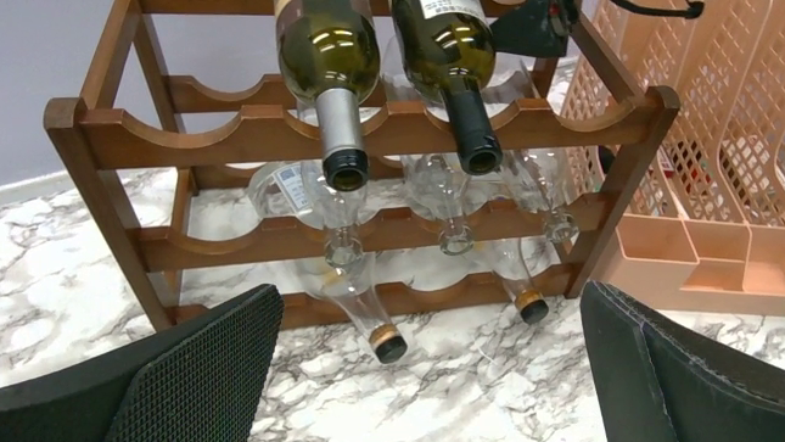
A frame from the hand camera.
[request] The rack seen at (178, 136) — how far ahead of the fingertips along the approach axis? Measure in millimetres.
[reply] 186 millimetres
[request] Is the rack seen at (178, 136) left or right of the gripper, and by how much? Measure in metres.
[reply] 0.172 metres to the left
